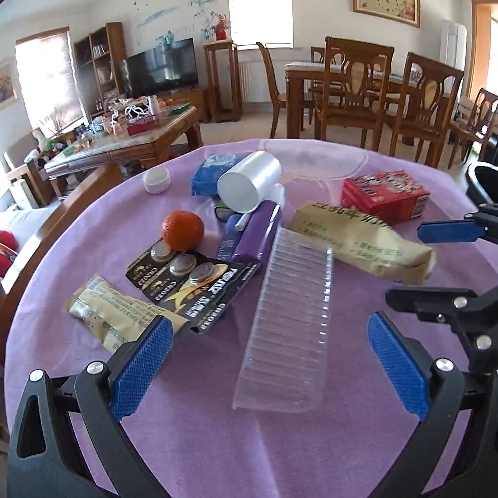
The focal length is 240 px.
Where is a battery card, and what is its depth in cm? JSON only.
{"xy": [192, 281], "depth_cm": 16.1}
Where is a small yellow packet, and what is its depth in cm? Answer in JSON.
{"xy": [117, 316], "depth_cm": 13.9}
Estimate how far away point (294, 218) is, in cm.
21.2
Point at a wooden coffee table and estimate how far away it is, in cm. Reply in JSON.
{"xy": [125, 143], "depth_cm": 130.7}
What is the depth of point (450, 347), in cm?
12.5
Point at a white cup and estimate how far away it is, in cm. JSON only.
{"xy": [250, 180], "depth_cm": 18.2}
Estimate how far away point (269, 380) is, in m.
0.125
